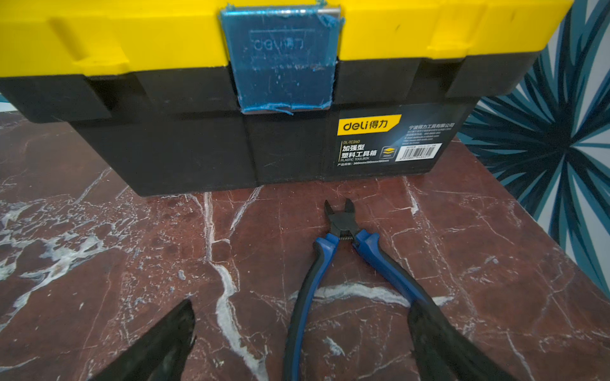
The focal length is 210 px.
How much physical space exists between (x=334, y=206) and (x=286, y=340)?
0.121 metres

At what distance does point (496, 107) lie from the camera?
273mm

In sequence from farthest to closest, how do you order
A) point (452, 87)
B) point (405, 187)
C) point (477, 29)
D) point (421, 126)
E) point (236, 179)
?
point (405, 187) → point (236, 179) → point (421, 126) → point (452, 87) → point (477, 29)

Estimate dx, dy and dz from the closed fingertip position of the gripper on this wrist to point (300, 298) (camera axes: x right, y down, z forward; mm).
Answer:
(0, 24, 60)

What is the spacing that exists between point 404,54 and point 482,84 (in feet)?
0.230

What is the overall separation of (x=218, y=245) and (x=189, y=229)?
0.036 meters

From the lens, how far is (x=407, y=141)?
0.678 feet

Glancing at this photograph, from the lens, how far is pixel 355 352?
0.495 feet

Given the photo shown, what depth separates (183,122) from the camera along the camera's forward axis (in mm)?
161

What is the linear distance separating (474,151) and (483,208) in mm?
128

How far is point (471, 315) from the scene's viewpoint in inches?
6.50

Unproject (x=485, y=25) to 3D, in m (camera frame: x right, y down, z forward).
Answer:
(0.113, -0.091, 0.129)

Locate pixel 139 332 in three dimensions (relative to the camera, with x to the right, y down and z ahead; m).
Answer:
(-0.119, 0.101, 0.160)

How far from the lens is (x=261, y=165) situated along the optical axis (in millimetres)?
212

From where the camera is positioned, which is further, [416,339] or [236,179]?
[236,179]

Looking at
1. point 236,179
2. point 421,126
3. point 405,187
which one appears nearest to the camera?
point 421,126

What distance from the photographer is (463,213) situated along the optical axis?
8.71 inches

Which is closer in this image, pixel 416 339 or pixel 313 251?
pixel 416 339

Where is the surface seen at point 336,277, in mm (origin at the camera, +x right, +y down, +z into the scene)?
(32, 71, 182)

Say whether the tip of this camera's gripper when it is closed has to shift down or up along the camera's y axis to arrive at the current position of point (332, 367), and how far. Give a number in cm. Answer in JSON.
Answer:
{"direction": "down", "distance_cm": 6.3}

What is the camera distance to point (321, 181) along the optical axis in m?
0.248

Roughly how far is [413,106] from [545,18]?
80 mm

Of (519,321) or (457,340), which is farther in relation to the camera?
(519,321)

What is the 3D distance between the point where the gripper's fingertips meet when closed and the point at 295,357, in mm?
62

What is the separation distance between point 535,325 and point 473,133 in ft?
0.780

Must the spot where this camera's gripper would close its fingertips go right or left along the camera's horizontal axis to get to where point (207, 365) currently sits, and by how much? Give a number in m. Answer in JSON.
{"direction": "left", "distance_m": 0.064}

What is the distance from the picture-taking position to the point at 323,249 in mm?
175
